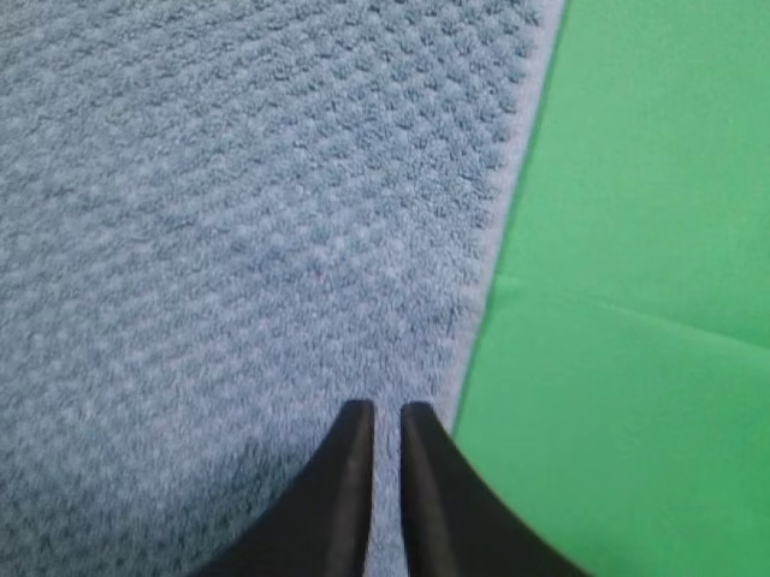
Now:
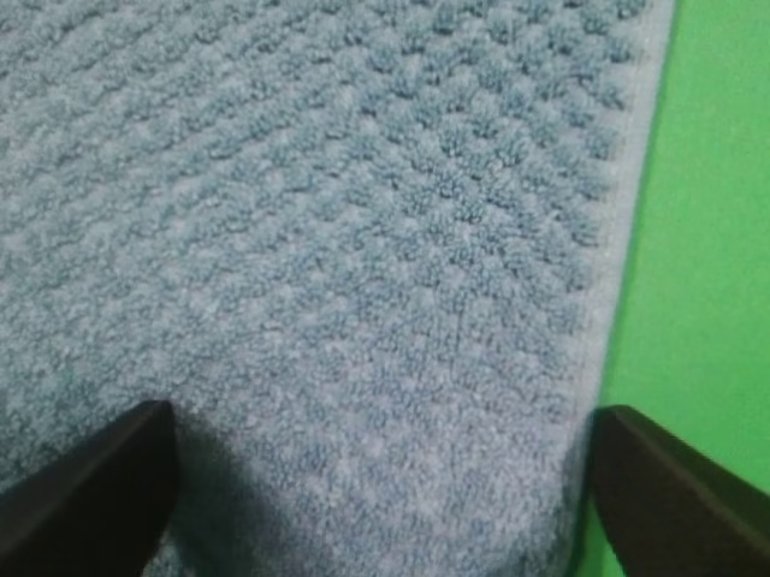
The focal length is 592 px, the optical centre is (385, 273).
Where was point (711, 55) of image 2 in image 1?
out of view
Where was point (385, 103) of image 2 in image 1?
[389, 6]
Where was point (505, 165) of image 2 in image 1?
[462, 54]
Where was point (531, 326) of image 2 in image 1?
[468, 160]
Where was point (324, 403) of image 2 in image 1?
[331, 198]
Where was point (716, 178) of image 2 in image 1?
[593, 76]
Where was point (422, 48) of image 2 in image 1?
out of view
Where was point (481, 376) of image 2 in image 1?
[434, 190]
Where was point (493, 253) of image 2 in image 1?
[449, 110]
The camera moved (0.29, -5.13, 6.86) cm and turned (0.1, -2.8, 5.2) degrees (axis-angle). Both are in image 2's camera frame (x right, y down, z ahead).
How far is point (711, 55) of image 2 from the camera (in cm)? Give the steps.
Match in image 1: out of view, so can't triangulate
Estimated depth ~ 12.4 cm
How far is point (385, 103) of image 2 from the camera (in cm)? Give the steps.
Match in image 1: (389, 6)
Lens distortion: small
Corrected for the turn = (389, 6) rotated by (-0.1, 2.8, -5.2) degrees = (394, 7)
Disparity in y = 7 - 103 = -96 px
Pixels from centre = 7 - 273 = -266 px
Depth = (focal length * move down - pixels from centre * move ahead) / disparity = (592 * (-5.13) - (-266) * 6.86) / (-96) = (-3036.96 - (-1824.76)) / (-96) = -1212.2 / (-96) = 12.6 cm
